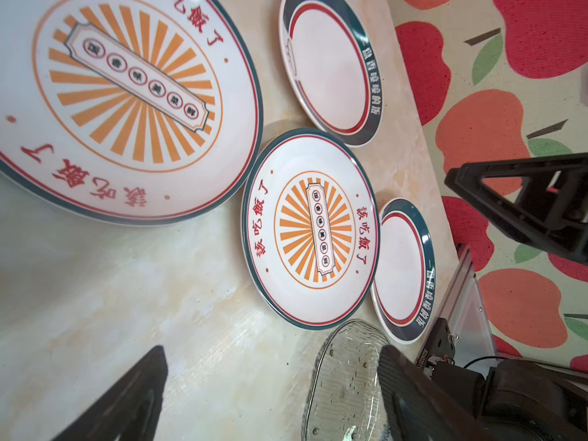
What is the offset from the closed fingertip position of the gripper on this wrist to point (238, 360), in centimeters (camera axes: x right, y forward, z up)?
(-3.6, 10.0, -5.5)

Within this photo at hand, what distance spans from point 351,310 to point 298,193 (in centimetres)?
12.5

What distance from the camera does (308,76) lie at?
0.892 ft

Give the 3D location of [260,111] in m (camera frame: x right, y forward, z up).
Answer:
(-0.030, 0.208, 0.087)

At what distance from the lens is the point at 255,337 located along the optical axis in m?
0.21

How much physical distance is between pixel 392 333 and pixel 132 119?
0.34 m

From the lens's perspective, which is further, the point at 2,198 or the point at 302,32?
the point at 302,32

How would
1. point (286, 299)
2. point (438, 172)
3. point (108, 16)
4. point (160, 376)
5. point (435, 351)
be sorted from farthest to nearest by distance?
point (438, 172), point (435, 351), point (286, 299), point (108, 16), point (160, 376)

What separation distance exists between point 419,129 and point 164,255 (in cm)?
47.4

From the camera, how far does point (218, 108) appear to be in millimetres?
196

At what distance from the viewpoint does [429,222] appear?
0.46 metres

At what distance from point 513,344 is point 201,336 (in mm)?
742

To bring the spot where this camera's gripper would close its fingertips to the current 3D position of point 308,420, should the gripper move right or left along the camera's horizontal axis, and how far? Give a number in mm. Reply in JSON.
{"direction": "right", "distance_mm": 21}

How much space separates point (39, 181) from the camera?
4.47 inches

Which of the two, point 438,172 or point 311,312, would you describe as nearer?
point 311,312

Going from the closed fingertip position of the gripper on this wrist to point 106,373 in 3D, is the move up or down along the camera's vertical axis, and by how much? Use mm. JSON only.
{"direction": "down", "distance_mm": 35}

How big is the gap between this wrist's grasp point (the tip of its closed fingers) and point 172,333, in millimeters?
105

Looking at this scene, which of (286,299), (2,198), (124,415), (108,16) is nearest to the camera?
(124,415)

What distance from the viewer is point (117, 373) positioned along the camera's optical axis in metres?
0.14

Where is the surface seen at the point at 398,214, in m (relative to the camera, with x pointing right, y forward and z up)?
(0.148, 0.368, 0.009)

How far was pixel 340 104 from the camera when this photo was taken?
307 millimetres

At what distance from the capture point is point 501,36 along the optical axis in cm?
41.7

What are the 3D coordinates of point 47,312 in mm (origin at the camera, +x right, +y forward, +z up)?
(-133, 123, -46)

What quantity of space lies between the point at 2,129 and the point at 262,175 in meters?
0.15

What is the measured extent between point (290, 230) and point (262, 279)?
5.6 cm

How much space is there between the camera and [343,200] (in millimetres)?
286
